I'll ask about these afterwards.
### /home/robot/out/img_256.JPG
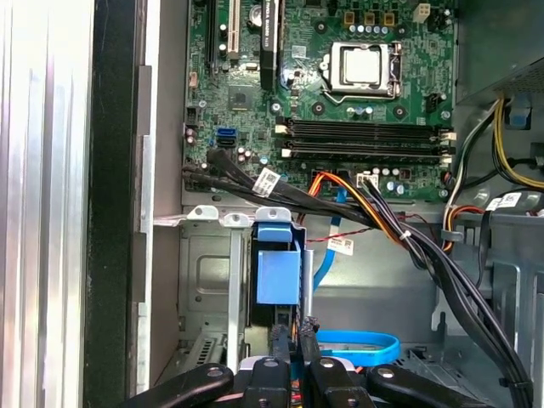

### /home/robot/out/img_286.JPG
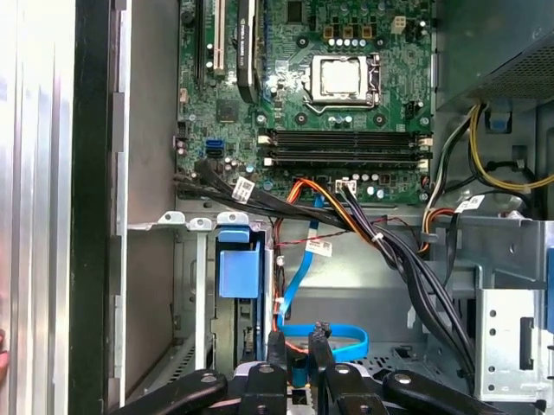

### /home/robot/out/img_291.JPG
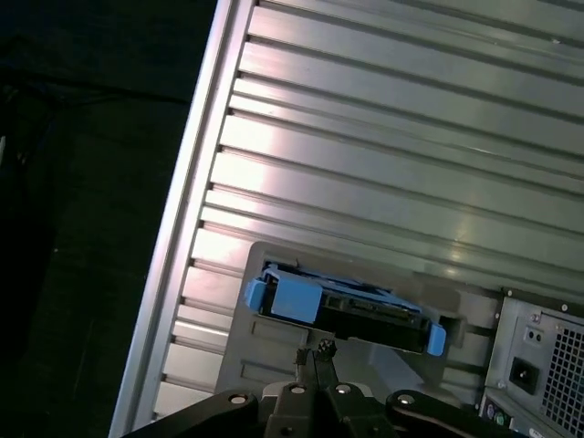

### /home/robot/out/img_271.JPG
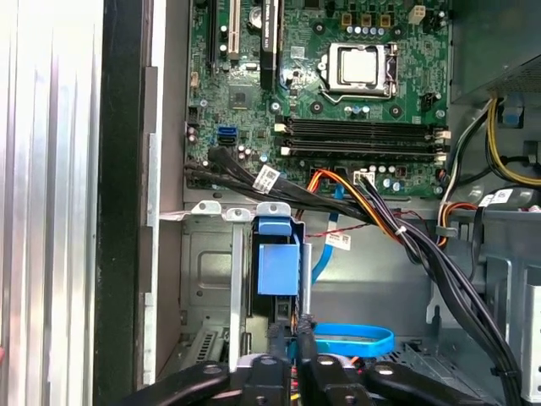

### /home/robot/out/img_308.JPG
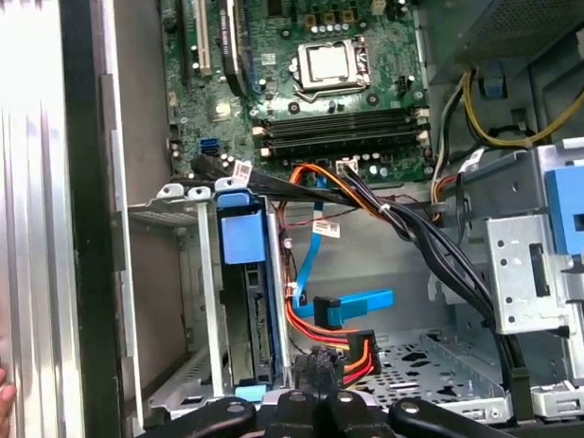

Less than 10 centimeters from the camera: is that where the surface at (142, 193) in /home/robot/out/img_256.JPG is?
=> no
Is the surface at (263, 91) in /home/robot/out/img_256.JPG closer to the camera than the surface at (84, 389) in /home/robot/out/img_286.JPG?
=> no
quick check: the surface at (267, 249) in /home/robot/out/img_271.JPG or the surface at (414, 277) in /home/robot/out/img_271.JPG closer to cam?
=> surface at (267, 249) in /home/robot/out/img_271.JPG
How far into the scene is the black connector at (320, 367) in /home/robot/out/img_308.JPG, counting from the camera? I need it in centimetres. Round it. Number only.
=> 16
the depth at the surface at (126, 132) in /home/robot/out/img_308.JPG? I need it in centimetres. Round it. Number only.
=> 26
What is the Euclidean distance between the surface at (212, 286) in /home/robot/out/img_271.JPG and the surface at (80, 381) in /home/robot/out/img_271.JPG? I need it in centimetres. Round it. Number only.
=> 16
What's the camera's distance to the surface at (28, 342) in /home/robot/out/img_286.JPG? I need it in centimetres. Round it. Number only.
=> 36
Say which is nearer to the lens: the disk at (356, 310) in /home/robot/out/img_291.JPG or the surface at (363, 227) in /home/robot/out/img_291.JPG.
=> disk at (356, 310) in /home/robot/out/img_291.JPG
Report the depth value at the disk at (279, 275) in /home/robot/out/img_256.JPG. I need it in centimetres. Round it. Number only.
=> 17
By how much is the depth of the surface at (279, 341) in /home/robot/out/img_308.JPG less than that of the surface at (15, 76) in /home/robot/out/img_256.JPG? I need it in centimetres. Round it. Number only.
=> 10
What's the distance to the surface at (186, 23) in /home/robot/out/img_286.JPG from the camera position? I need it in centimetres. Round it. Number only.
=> 33
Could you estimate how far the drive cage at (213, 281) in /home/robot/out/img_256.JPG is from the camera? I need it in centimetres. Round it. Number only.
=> 32
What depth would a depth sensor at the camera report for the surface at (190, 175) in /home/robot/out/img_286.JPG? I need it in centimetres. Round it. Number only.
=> 33
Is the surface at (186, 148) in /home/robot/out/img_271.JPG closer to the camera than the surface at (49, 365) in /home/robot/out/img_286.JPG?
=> yes
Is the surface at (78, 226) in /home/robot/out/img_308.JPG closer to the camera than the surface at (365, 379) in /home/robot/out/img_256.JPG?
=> no
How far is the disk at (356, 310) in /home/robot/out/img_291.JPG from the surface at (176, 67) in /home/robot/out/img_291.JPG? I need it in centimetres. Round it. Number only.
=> 121
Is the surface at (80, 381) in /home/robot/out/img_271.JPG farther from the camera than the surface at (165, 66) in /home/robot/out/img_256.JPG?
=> yes
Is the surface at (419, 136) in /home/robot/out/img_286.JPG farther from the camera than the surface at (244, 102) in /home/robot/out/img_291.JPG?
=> no
